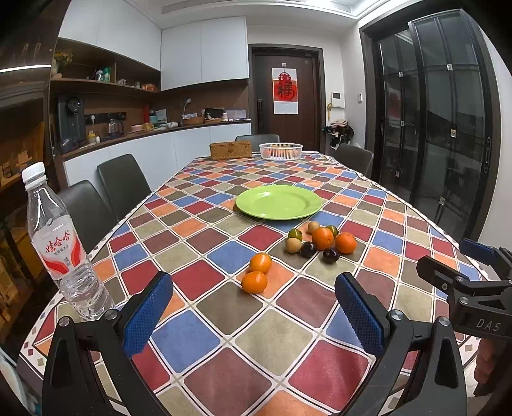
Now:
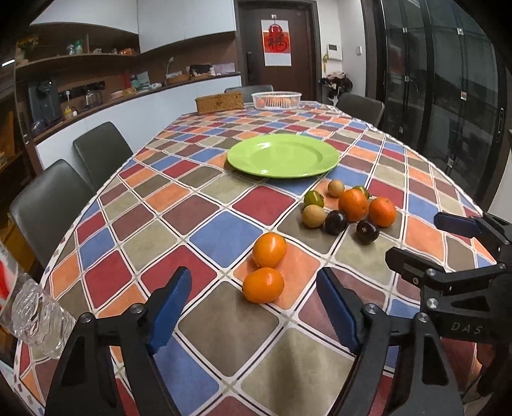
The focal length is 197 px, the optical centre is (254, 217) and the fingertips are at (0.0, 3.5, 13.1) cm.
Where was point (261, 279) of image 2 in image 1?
[253, 278]
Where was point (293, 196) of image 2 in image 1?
[281, 232]
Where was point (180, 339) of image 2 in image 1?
[198, 313]
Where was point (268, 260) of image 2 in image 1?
[259, 269]
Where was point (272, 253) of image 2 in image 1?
[261, 265]
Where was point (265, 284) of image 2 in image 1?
[255, 280]
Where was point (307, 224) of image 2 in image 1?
[288, 251]
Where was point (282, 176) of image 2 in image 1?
[275, 218]
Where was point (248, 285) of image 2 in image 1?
[244, 281]
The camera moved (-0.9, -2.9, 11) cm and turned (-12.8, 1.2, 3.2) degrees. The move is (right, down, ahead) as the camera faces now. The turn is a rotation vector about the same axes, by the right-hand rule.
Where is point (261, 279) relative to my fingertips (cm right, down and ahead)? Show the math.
In image 1: (253, 278)
Lens distortion: small
Without the rotation = (253, 278) rotated by (12.8, -1.2, -3.2) degrees = (251, 232)
Shift in y = 232 - 279 = -47 px
Pixels from centre = 232 - 217 = 15 px
Depth = (focal length * move down - pixels from centre * move ahead) / shift = (197 * (-2.9) - 15 * 11) / (-47) = (-571.3 - 165) / (-47) = -736.3 / (-47) = 15.7 cm
Right of the camera: about 0.6 cm
Down from the camera: about 5.1 cm
From the fingertips = (right, down, depth) - fingertips = (0.6, 5.1, 15.7) - (0.0, 3.5, 13.1) = (0.6, 1.6, 2.6) cm
Between the fingers? no
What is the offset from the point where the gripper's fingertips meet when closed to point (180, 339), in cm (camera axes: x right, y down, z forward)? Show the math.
In image 1: (198, 313)
Lens distortion: too large to triangulate
Depth: about 13.8 cm
Right of the camera: about -6.3 cm
Down from the camera: about 10.5 cm
From the fingertips = (right, down, depth) - fingertips = (-6.3, 10.5, 13.8) - (0.0, 3.5, 13.1) = (-6.3, 7.0, 0.7) cm
Between the fingers? no
